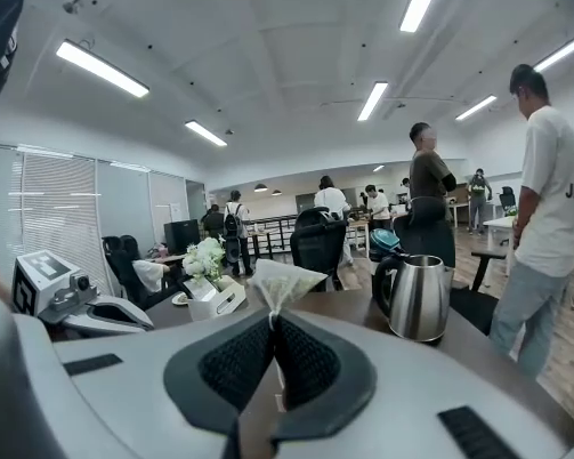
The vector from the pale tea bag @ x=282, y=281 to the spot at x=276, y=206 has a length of 539 cm.
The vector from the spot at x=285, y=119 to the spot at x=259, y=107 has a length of 86 cm.
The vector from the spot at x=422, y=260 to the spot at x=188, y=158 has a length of 509 cm.
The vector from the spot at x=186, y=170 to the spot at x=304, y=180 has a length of 336 cm.
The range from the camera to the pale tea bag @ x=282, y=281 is 12 cm.
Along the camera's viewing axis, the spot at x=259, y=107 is 358 cm out.
